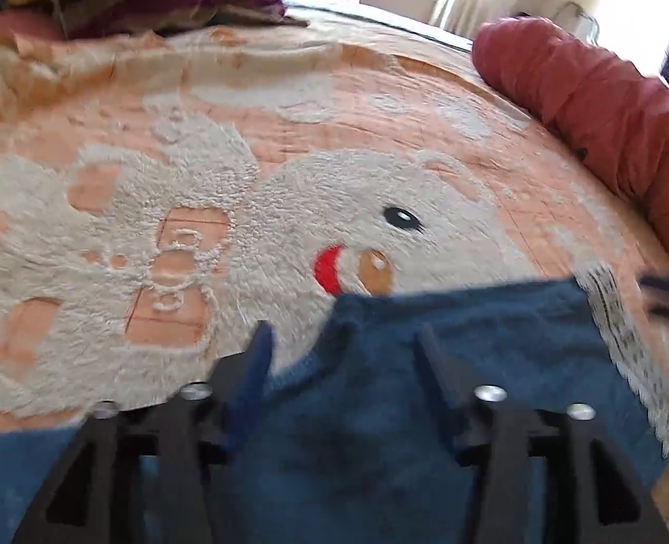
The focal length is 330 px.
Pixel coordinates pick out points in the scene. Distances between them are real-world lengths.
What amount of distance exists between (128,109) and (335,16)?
0.87m

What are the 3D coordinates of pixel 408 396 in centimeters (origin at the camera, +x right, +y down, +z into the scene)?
(3.5, 6.0, 14.4)

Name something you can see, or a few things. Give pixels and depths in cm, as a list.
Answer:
- pants [398, 429]: 13.3 cm

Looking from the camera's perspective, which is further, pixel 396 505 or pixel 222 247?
pixel 222 247

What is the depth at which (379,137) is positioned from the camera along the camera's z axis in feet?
1.05

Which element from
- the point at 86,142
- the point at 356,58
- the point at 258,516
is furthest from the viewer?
the point at 356,58

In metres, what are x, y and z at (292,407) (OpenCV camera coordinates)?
(-0.018, 0.057, 0.128)

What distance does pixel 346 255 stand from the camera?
0.21 m

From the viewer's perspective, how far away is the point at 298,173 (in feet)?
0.83

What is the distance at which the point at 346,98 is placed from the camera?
364mm

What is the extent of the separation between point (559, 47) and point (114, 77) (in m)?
0.82

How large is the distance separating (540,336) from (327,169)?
21.2 centimetres

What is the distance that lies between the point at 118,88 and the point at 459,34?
9.544 ft

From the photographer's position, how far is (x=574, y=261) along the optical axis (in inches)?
11.01

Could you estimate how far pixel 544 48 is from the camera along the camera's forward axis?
0.48m

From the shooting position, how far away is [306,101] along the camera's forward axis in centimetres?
33.8

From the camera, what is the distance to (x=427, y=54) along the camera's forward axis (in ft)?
2.28

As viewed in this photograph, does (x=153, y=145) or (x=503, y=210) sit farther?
(x=503, y=210)
